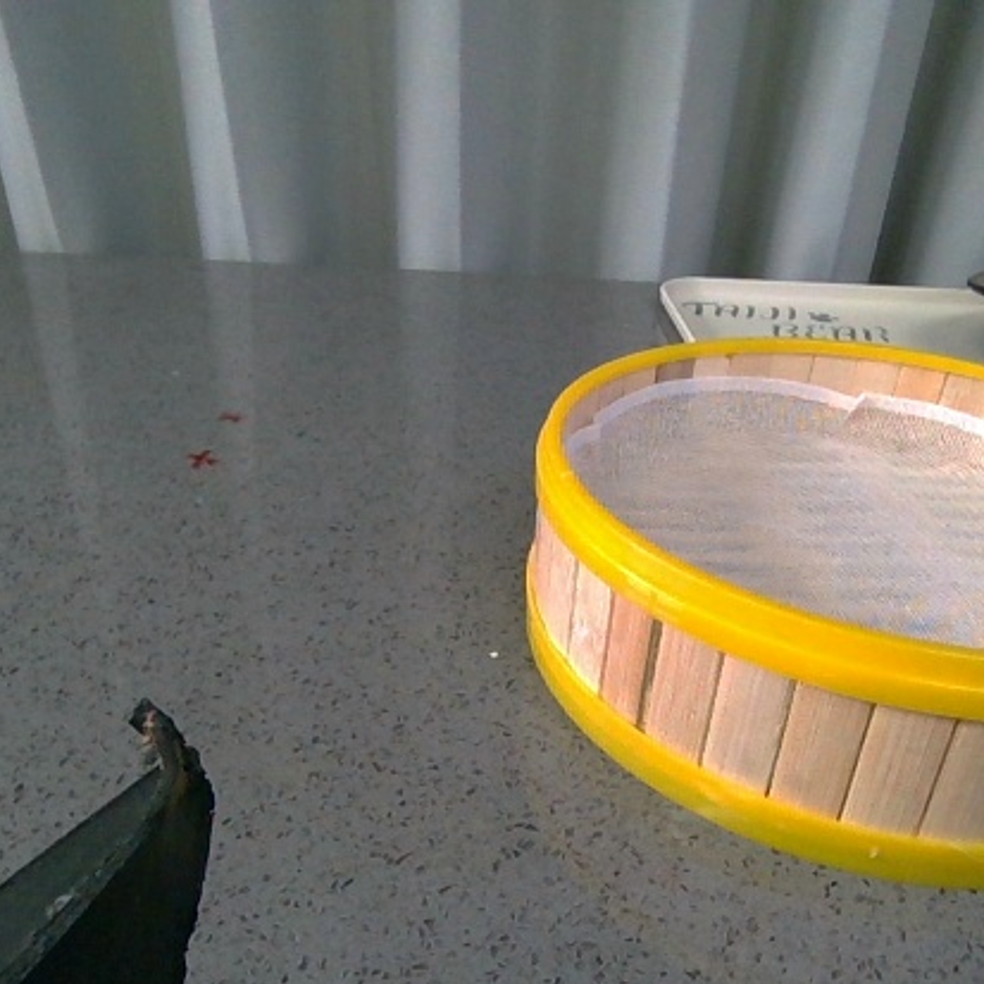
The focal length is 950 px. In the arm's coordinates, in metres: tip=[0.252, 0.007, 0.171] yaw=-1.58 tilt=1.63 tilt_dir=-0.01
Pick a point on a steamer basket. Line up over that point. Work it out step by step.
Steamer basket: at (844, 744)
Spot straight below the gripper: below the picture
Error right in the picture ≈ 0.070 m
Error up in the picture ≈ 0.099 m
Picture right, in the arm's axes = (cos(yaw), sin(yaw)) = (cos(-1.58), sin(-1.58)) = (-0.009, -1.000)
Picture up, in the arm's axes = (-sin(yaw), cos(yaw)) = (1.000, -0.009)
Move = error right · picture right + error up · picture up = 0.070 · (-0.009, -1.000) + 0.099 · (1.000, -0.009) = (0.098, -0.071) m
New position = tip + move = (0.252, 0.007) + (0.098, -0.071) = (0.350, -0.064) m
Length of the move = √(0.098² + (-0.071)²) = 0.121 m
Lined up to begin with (within 0.02 m)? 0.121 ≥ 0.02, so no
